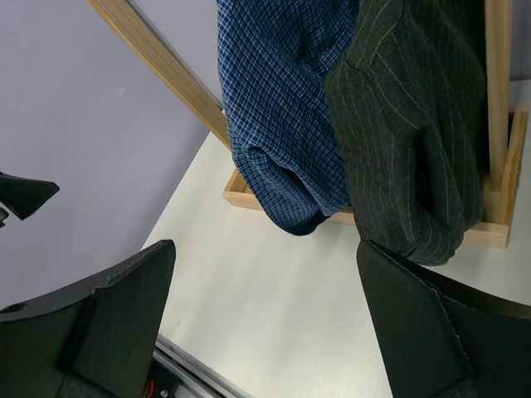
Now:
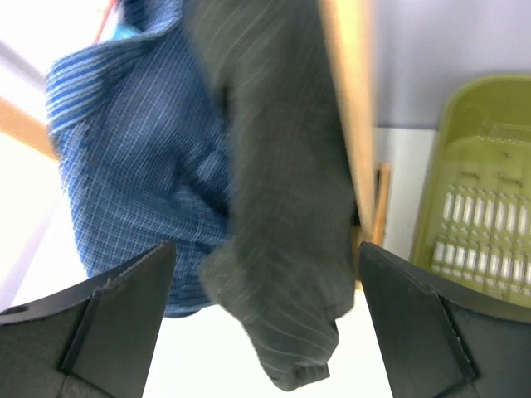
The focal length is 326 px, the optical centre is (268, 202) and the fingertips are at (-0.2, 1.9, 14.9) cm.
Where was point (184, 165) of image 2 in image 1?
[310, 47]
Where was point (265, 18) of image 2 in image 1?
out of view
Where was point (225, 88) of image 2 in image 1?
out of view
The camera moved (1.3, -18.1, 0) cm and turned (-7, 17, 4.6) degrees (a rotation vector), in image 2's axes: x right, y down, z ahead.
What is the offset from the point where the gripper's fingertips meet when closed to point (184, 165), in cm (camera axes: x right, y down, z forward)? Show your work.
Match in image 1: (310, 47)
Lens distortion: small
Without the rotation = (310, 47) rotated by (7, -17, -4.6) degrees = (197, -7)
Disparity in y = -7 - 165 = -172 px
Pixels from centre = -7 - 202 = -209 px
Depth = (focal length × move down - pixels from centre × move ahead) / disparity = (326 × (-18.1) - (-209) × 0) / (-172) = (-5900.6 - 0) / (-172) = -5900.6 / (-172) = 34.3 cm
Right of the camera = (x - centre x) × depth / focal length = (184 - 268) × 34.3 / 326 = -8.8 cm
Down from the camera = (y - centre y) × depth / focal length = (165 - 202) × 34.3 / 326 = -3.9 cm
From the fingertips = (right, down, depth) - fingertips = (-8.8, -3.9, 34.3) - (-0.2, 1.9, 14.9) = (-8.6, -5.8, 19.4) cm
Is that point where the fingertips would close? no
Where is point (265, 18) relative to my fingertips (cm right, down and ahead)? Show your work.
Match in image 1: out of view, so can't triangulate
Depth ≈ 17.5 cm
Right of the camera = (x - centre x) × depth / focal length = (265 - 268) × 17.5 / 326 = -0.2 cm
Down from the camera = (y - centre y) × depth / focal length = (18 - 202) × 17.5 / 326 = -9.9 cm
From the fingertips = (right, down, depth) - fingertips = (-0.2, -9.9, 17.5) - (-0.2, 1.9, 14.9) = (0.0, -11.8, 2.6) cm
Is that point where the fingertips would close? no
